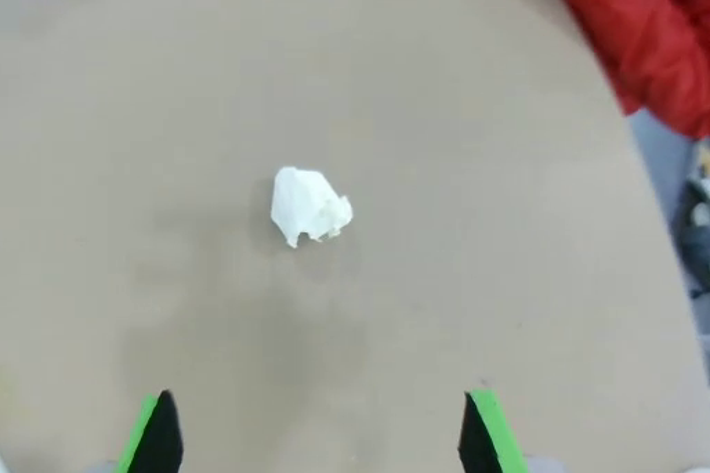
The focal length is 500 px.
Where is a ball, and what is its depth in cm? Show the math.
Pixel: (308, 206)
Edges: (273, 179), (334, 237)
Apparent size = √((334 - 273)² + (237 - 179)²) = 84 px
True size ≈ 5.5 cm
Distance from the camera = focal length × true size / apparent size = 500 × 5.5 / 84 = 32.7 cm
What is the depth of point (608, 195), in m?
0.398
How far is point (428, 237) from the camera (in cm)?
35.7
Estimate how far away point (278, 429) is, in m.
0.328
